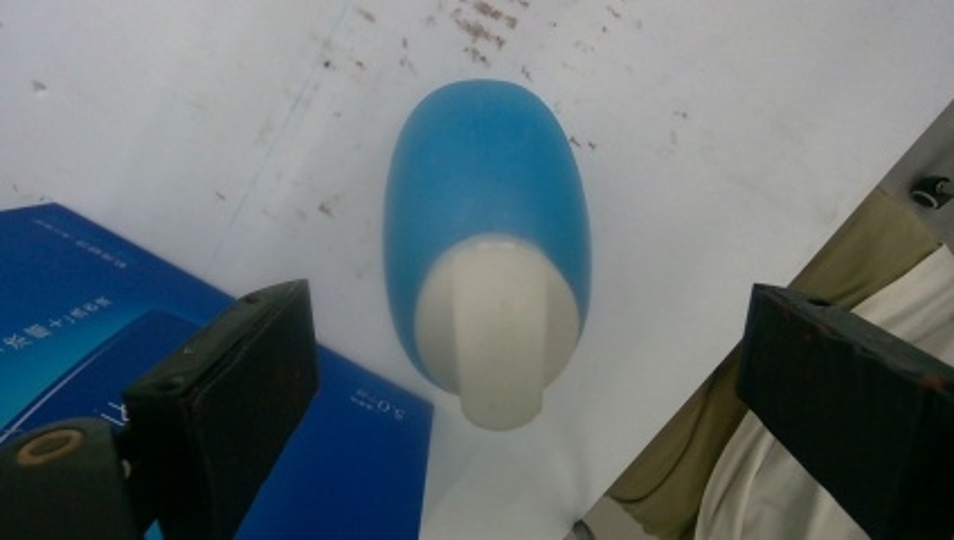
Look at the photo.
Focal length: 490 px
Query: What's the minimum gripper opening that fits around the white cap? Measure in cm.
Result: about 3.1 cm
